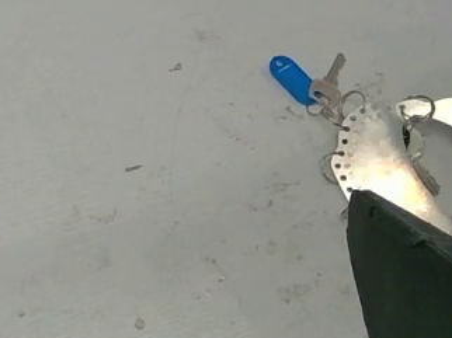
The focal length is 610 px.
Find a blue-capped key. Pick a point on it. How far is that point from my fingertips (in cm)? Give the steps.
Where the fingertips would meet: pixel (166, 200), depth ≈ 14.9 cm
Blue-capped key: pixel (288, 73), depth ≈ 46.9 cm
Forward = object depth − fingertip depth = 46.9 − 14.9 = 32.0 cm
Right of the fingertips ≈ 8.3 cm
Down from the fingertips ≈ -6.1 cm
Straight-line distance = √(forward² + right² + down²) = √(32.0² + 8.3² + (-6.1)²) = 33.6 cm
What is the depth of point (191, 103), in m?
0.465
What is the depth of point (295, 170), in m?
0.438
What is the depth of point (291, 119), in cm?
45.9
